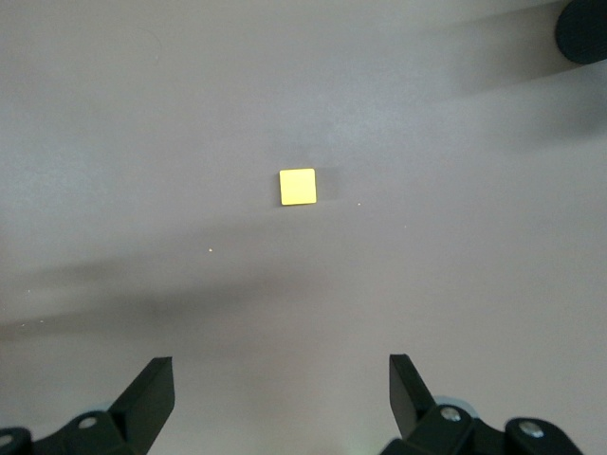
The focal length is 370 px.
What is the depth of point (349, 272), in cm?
59.1
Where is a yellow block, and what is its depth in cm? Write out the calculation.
Position in the image: (298, 182)
Edge pixels: (296, 169), (299, 204)
Size in pixels = √((299 - 296)² + (204 - 169)²) = 35 px
Physical size ≈ 5.0 cm
Distance from the camera = focal length × physical size / size in pixels = 370 × 5.0 / 35 = 52.9 cm
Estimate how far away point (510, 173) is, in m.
0.560
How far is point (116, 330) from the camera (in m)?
0.612
